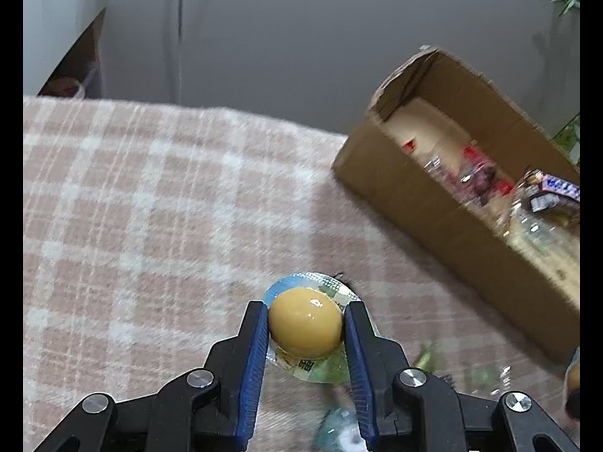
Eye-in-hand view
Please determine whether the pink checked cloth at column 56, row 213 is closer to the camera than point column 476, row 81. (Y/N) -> Y
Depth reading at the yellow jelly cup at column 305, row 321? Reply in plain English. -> I'd say 10.5 centimetres.
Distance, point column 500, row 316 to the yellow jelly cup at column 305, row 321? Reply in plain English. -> Close to 19.9 centimetres.
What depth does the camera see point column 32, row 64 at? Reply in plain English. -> That's 31.1 centimetres.
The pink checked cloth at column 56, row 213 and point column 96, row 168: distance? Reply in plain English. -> I'd say 3.9 centimetres.
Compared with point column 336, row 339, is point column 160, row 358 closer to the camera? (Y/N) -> N
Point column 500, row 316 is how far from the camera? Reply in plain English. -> The camera is 23.1 centimetres from point column 500, row 316.
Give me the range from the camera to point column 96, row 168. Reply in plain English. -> 18.9 centimetres.
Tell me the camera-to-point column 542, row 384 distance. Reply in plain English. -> Somewhere near 21.1 centimetres.
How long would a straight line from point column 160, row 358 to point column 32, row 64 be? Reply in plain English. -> I'd say 41.2 centimetres.
